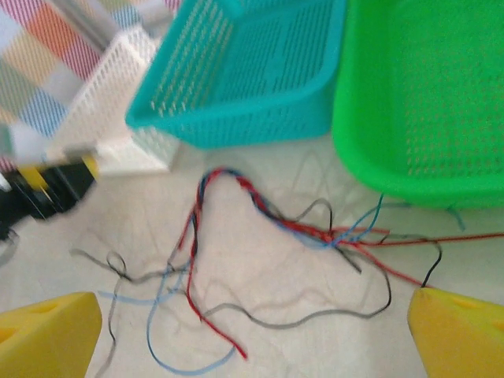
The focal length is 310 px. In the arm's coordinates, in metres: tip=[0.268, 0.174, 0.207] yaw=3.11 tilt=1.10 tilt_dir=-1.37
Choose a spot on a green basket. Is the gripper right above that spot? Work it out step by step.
Green basket: at (419, 120)
Spot straight below the gripper: (357, 360)
Gap right in the picture: about 0.104 m
Gap up in the picture: about 0.209 m
Picture right, in the arm's axes = (cos(yaw), sin(yaw)) = (cos(3.11), sin(3.11)) = (-1.000, 0.032)
Picture up, in the arm's axes = (-sin(yaw), cos(yaw)) = (-0.032, -1.000)
Move = gap right * picture right + gap up * picture up = 0.104 * (-1.000, 0.032) + 0.209 * (-0.032, -1.000) = (-0.111, -0.206) m
Goal = tip + move = (0.268, 0.174) + (-0.111, -0.206) = (0.157, -0.032) m
Distance to move = sqrt((-0.111)^2 + (-0.206)^2) = 0.234 m
Lined up (within 0.02 m)? 0.234 >= 0.02, so no
